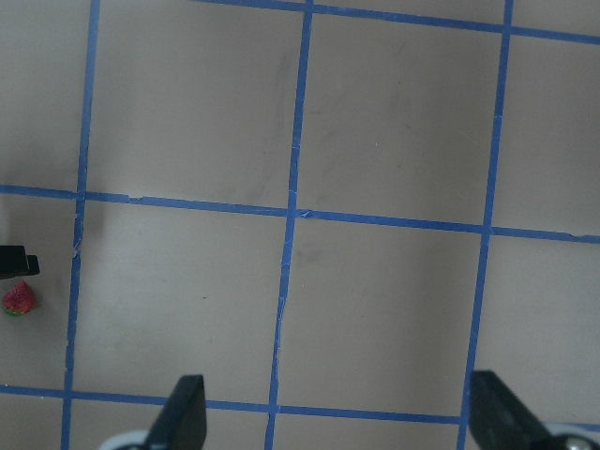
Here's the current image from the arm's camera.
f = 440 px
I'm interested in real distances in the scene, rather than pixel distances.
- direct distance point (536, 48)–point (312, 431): 53.3cm
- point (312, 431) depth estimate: 53.2cm
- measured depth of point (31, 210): 50.1cm
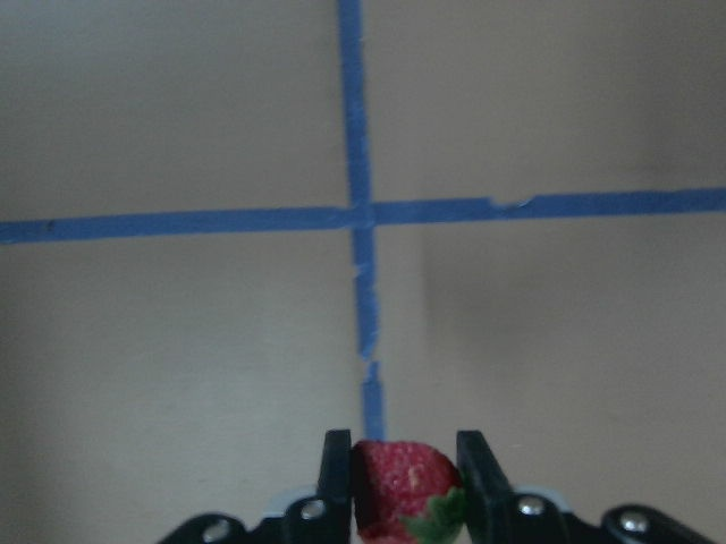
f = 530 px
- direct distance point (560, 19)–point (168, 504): 26.8cm
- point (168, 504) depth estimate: 24.2cm
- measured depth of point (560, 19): 20.6cm
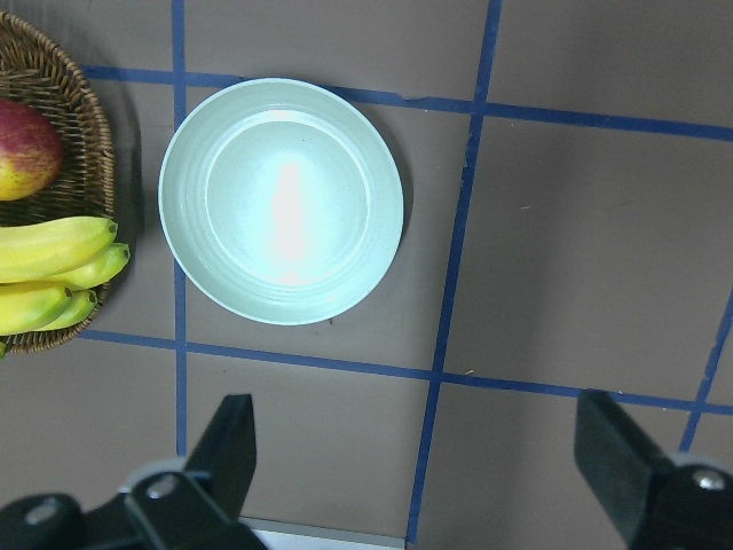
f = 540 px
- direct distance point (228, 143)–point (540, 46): 25.3cm
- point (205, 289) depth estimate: 45.0cm
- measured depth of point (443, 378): 49.3cm
